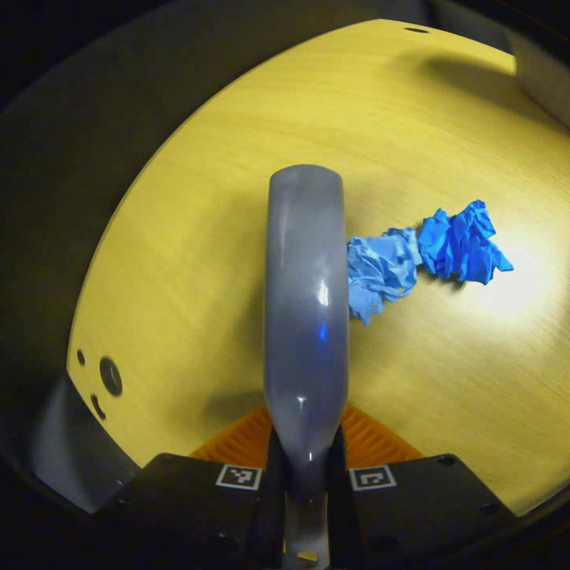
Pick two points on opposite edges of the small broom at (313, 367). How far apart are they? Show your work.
Real size ≈ 3.6 cm
Opposite edges: (264, 367), (347, 367)
Size in the image = 347 - 264 = 83 px
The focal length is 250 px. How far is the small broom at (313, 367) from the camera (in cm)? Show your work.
Depth = focal length × real size / size in the image = 250 × 3.6 / 83 = 10.8 cm
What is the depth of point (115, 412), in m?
0.203
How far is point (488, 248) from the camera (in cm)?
11.1
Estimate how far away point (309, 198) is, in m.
0.114
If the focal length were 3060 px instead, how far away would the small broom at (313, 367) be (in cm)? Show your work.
Depth = focal length × real size / size in the image = 3060 × 3.6 / 83 = 132.7 cm
